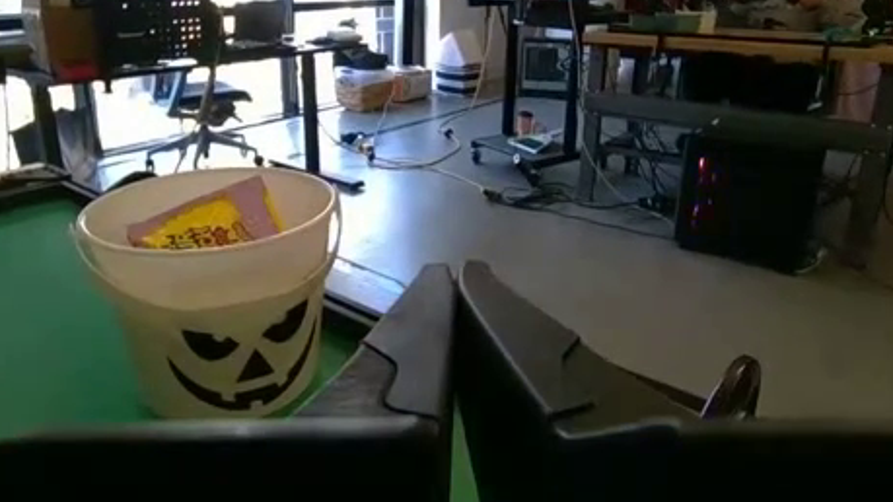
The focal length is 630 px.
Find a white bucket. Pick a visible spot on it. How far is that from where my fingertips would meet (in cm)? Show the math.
Where the fingertips would meet: pixel (461, 291), depth ≈ 10.9 cm
White bucket: pixel (232, 325), depth ≈ 33.7 cm
Ahead = object depth - fingertip depth = 33.7 - 10.9 = 22.8 cm
Right of the fingertips ≈ -10.0 cm
Down from the fingertips ≈ 5.7 cm
Straight-line distance = √(ahead² + right² + down²) = √(22.8² + (-10.0)² + 5.7²) = 25.5 cm
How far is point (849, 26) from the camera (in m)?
2.597
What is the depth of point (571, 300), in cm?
227.9
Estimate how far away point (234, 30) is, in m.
2.899
